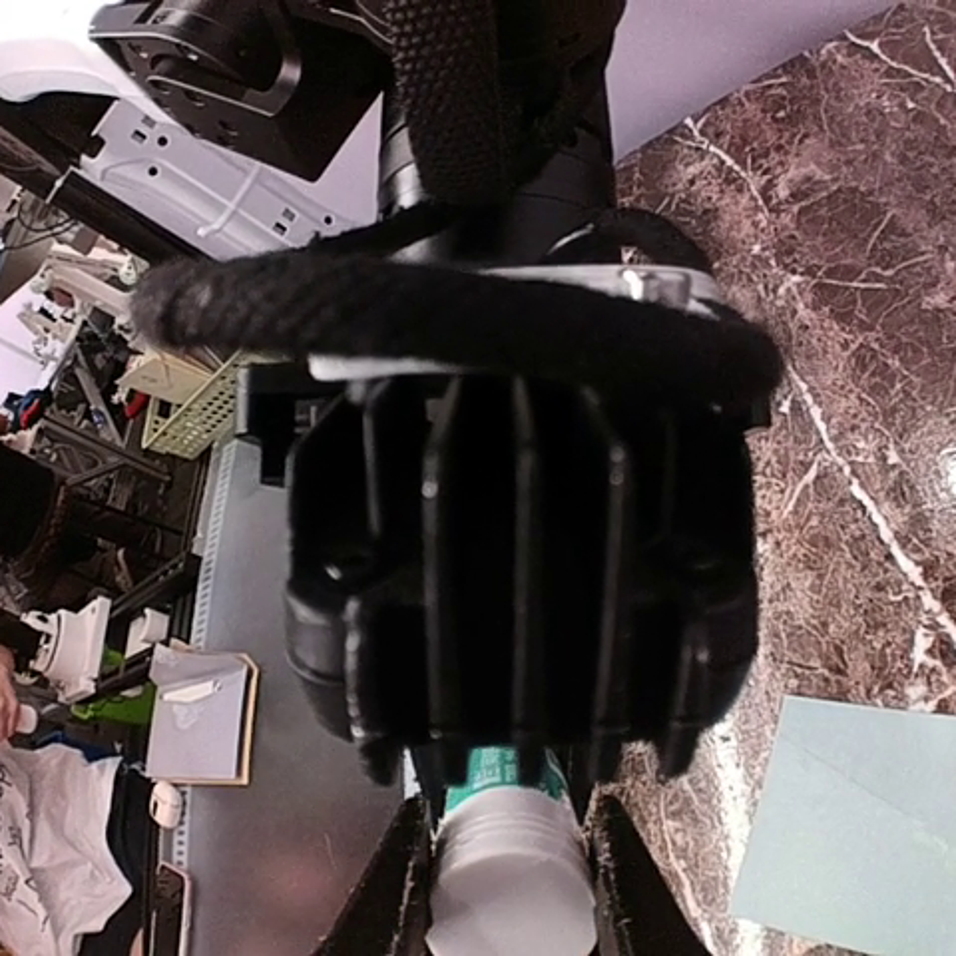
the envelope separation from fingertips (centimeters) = 23.8
